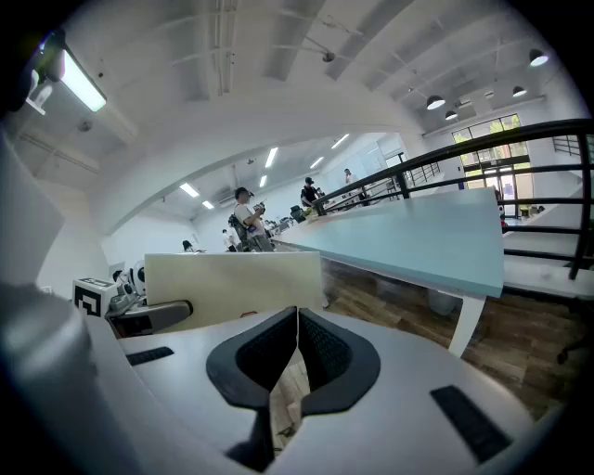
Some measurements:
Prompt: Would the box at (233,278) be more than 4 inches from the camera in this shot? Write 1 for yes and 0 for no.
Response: 1

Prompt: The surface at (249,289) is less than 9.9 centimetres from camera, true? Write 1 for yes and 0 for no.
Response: 0

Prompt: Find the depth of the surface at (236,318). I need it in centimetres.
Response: about 20.3 centimetres

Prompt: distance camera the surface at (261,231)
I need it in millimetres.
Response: about 2203 millimetres

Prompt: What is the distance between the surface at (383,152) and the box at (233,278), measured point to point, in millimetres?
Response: about 6840 millimetres

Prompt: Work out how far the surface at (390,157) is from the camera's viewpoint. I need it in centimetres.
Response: about 464.2 centimetres

